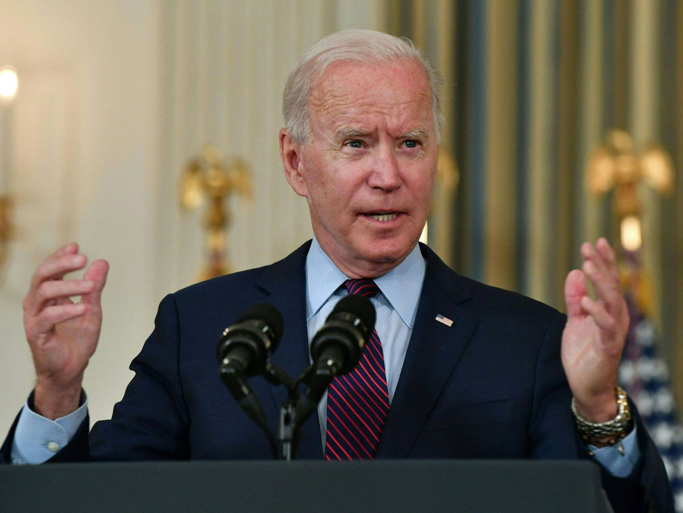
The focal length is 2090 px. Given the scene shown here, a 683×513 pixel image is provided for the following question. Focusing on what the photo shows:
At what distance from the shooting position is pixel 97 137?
11438mm

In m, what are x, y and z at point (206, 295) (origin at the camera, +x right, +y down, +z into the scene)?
(-0.32, 0.09, 4.97)

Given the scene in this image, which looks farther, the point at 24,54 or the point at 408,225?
the point at 24,54

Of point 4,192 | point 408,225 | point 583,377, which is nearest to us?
point 583,377

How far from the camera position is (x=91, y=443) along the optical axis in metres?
4.40

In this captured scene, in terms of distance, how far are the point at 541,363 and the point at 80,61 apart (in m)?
7.38

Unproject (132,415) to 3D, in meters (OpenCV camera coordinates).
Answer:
(-0.44, 0.34, 4.46)

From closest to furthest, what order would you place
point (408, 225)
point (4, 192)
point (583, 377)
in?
point (583, 377)
point (408, 225)
point (4, 192)

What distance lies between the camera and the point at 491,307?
4.80 metres

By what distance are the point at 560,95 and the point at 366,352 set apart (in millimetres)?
6574

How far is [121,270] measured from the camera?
37.1 ft

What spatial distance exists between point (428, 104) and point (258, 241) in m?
6.62

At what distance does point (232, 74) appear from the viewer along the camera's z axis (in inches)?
458

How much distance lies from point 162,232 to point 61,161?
68 centimetres

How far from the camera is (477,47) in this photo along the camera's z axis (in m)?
11.1

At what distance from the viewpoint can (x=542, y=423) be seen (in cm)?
436

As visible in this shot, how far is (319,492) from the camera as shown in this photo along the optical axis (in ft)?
9.02

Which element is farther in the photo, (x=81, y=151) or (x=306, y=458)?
(x=81, y=151)

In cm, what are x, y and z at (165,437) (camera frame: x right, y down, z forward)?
(-37, 39, 446)

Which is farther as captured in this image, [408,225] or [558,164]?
[558,164]

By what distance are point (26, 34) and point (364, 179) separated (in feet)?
23.5

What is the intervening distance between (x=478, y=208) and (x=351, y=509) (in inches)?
331

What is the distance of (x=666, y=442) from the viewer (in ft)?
30.3
